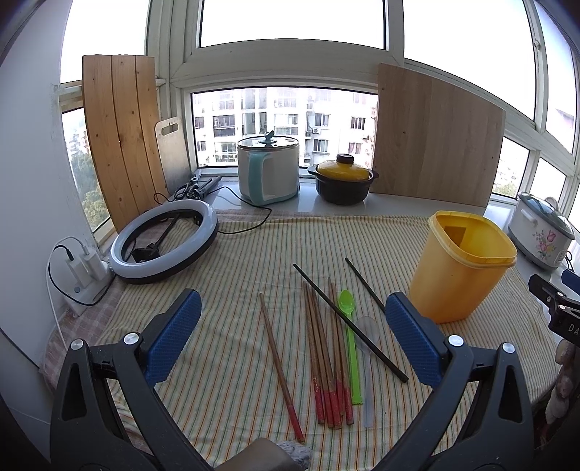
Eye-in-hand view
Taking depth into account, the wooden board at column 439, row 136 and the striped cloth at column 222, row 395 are 82.4cm apart.
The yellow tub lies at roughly 19.3cm from the camera.
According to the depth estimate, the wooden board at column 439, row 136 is 55.6cm from the camera.
